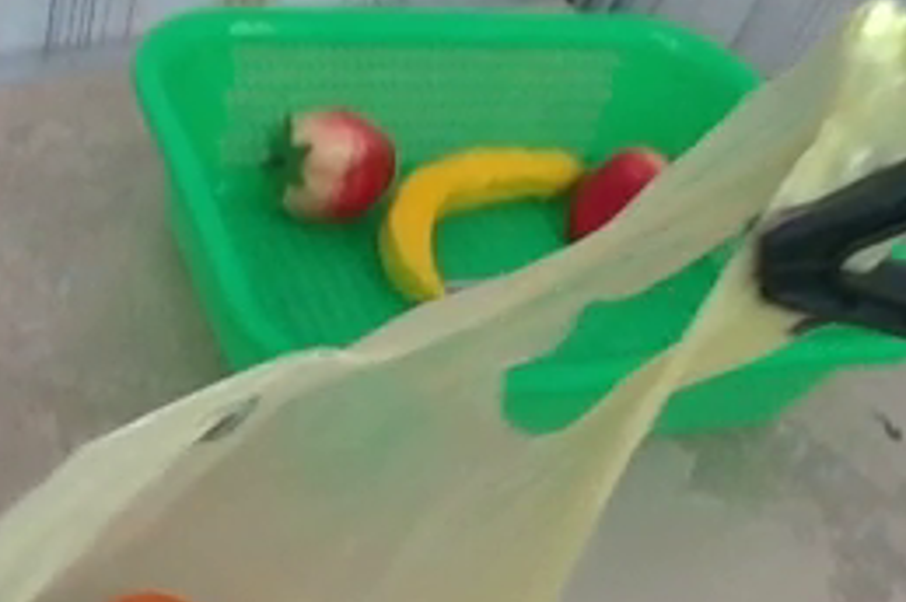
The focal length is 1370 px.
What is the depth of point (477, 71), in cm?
75.8
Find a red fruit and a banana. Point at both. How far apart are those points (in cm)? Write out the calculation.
Red fruit: at (334, 159), depth ≈ 70.1 cm
Banana: at (480, 176), depth ≈ 75.7 cm
Gap in the image plane ≈ 8.4 cm
Depth gap = 75.7 - 70.1 = 5.6 cm
Distance = √(gap in the image plane² + depth gap²) = √(8.4² + 5.6²) = 10.1 cm
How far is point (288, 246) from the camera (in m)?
0.72
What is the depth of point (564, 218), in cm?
79.3
